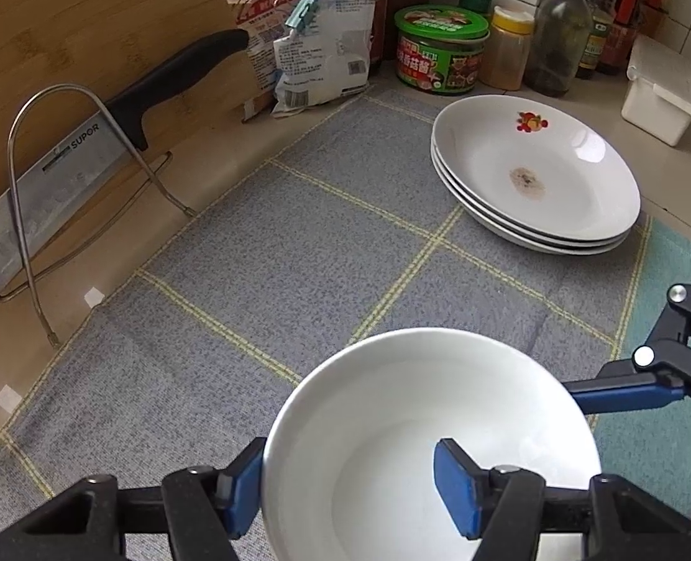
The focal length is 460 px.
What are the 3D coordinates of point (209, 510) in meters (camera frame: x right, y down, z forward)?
(-0.027, 0.044, 0.080)

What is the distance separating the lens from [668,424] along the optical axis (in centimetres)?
25.1

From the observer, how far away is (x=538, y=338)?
289mm

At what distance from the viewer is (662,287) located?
0.326 meters

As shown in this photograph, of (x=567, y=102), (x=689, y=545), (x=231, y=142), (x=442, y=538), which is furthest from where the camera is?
(x=567, y=102)

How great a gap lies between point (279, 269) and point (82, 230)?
177mm

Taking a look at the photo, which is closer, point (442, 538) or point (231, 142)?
point (442, 538)

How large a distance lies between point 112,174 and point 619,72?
737mm

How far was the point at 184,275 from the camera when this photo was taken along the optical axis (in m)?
0.312

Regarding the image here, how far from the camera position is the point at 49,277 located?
309mm

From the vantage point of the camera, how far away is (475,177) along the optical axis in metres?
0.357

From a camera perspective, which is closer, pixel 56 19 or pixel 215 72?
pixel 56 19

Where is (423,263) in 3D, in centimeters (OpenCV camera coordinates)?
(5.5, -1.3, 32.4)

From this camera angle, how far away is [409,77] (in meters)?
0.477

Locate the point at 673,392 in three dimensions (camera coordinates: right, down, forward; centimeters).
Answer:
(10.6, 3.3, 11.9)

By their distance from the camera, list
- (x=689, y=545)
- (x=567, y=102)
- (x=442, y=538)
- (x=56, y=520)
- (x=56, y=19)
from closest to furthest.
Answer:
(x=689, y=545), (x=56, y=520), (x=442, y=538), (x=56, y=19), (x=567, y=102)

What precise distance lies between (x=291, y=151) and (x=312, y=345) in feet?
0.644

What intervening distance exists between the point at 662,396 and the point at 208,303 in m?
0.263

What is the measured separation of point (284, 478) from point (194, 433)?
0.133 metres

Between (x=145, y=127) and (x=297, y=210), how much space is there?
13.3 centimetres

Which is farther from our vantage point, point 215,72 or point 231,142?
point 231,142

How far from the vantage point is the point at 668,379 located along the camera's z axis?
4.76 inches

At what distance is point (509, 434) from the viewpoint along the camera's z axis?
0.146 meters
